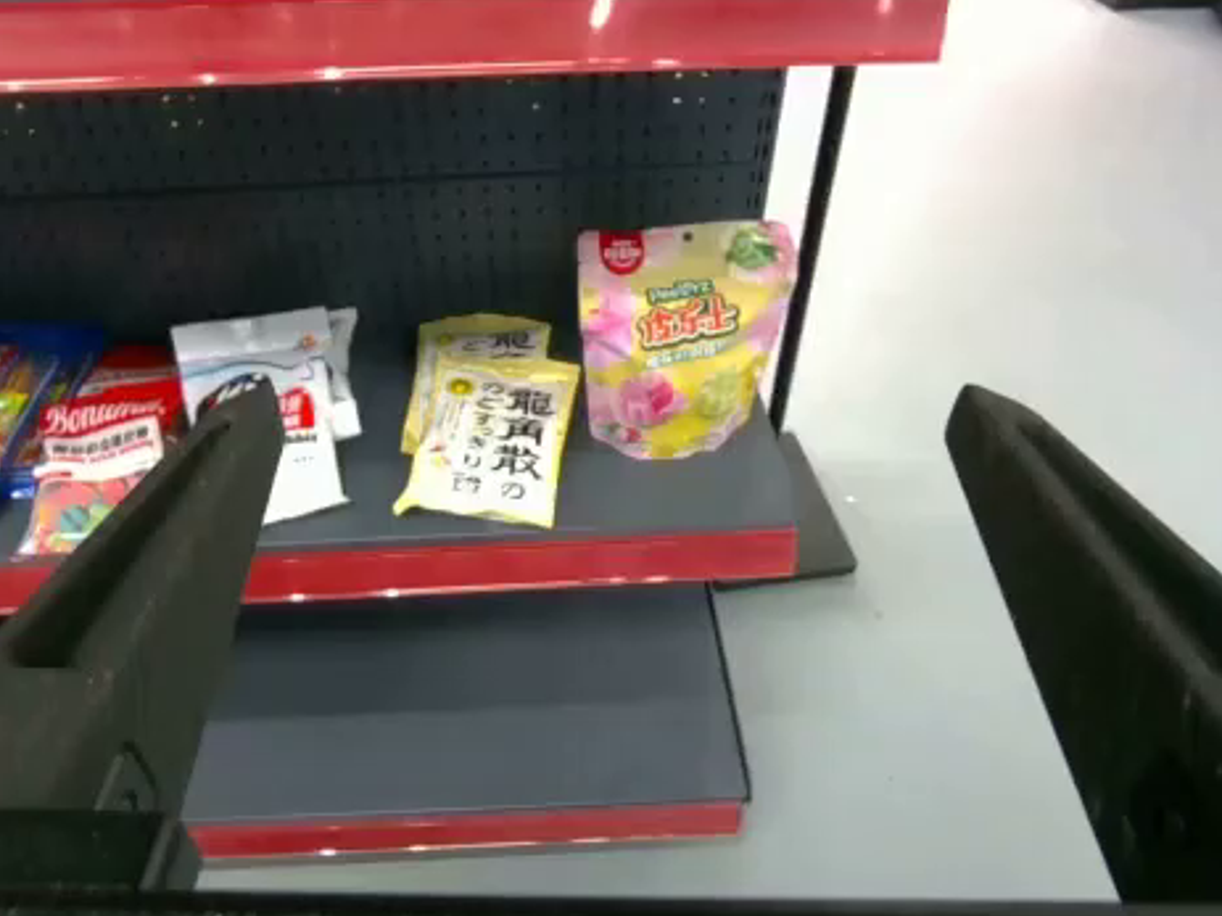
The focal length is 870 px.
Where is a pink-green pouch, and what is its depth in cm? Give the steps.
Location: (684, 336)
Edge pixels: (580, 348), (778, 335)
Size in pixels = √((778 − 580)² + (348 − 335)²) = 198 px
Real size ≈ 16.6 cm
Distance from the camera = focal length × real size / size in pixels = 870 × 16.6 / 198 = 72.9 cm
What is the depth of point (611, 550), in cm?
72.1
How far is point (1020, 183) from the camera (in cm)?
211.3
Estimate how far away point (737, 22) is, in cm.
42.3
